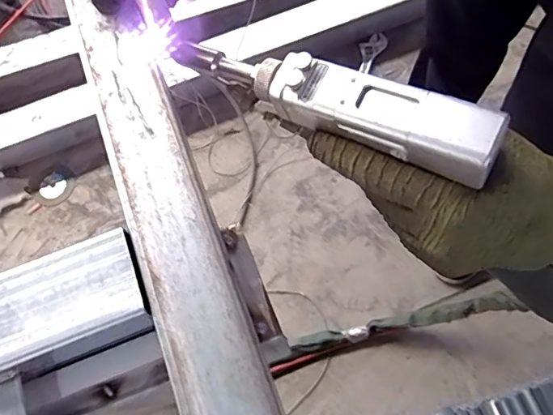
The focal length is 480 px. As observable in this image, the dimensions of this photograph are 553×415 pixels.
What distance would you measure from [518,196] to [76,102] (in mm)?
1162

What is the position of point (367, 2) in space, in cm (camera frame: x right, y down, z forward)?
(23.8, -53.2, 125.1)

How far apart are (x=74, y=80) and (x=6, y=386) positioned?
1275 mm

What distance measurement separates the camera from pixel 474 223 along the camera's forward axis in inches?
10.94

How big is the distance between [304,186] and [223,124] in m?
0.28

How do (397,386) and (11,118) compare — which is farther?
(11,118)

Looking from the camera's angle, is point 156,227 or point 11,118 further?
point 11,118

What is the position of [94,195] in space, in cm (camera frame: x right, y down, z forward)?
(-45.4, -2.9, 119.5)

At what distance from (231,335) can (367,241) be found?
2.915 feet

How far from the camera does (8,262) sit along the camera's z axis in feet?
3.71

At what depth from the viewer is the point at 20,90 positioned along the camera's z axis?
4.309ft

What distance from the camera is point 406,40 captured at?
4.259ft

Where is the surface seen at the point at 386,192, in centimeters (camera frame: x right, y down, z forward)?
(6.6, -0.9, 28.6)

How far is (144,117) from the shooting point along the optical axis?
290 mm

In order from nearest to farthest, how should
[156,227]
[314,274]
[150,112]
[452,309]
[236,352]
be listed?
[236,352], [156,227], [150,112], [452,309], [314,274]

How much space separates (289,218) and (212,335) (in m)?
0.92

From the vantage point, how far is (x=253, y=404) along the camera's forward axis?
0.23 meters

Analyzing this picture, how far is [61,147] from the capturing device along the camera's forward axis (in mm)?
1240

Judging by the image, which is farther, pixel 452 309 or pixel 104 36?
pixel 452 309

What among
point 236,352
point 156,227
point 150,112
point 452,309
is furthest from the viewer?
point 452,309

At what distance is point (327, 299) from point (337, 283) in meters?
0.04

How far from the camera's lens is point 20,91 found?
131.8cm

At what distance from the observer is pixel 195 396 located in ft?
0.76
